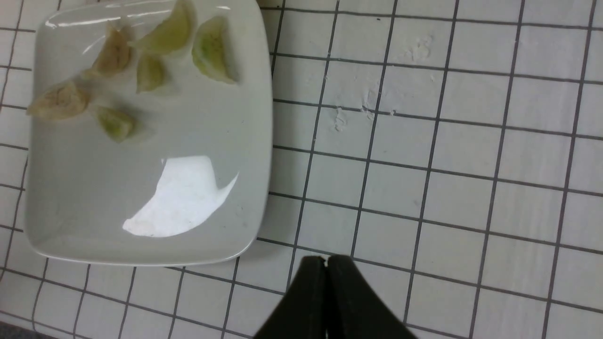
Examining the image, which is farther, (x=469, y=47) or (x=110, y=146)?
(x=110, y=146)

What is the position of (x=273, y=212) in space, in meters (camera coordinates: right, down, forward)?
(-0.031, 0.030, 0.363)

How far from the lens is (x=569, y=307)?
0.307 metres

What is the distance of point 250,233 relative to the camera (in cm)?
34.4

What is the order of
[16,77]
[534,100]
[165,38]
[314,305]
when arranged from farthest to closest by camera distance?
1. [16,77]
2. [165,38]
3. [534,100]
4. [314,305]

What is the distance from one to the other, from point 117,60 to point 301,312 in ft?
1.228

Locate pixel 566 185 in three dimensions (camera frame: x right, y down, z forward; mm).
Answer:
(186, 6, 313)

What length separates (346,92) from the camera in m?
0.356

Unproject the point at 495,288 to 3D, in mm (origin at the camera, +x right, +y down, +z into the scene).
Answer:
(137, 83, 319)

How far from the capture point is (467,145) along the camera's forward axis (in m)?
0.331

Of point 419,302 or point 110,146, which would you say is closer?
point 419,302

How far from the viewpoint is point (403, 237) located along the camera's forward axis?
337mm

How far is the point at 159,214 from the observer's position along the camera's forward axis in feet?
1.257

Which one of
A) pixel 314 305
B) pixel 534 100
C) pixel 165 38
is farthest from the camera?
pixel 165 38

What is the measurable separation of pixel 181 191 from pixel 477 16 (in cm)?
28.5

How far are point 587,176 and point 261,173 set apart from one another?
244mm

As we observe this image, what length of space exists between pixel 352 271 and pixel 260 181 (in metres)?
0.253

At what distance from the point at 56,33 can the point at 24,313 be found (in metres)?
0.271

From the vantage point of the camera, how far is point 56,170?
408mm

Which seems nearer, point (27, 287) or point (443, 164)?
point (443, 164)

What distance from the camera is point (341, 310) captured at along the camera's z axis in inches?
3.41

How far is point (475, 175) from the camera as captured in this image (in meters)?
0.328

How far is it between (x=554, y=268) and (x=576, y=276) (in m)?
0.015
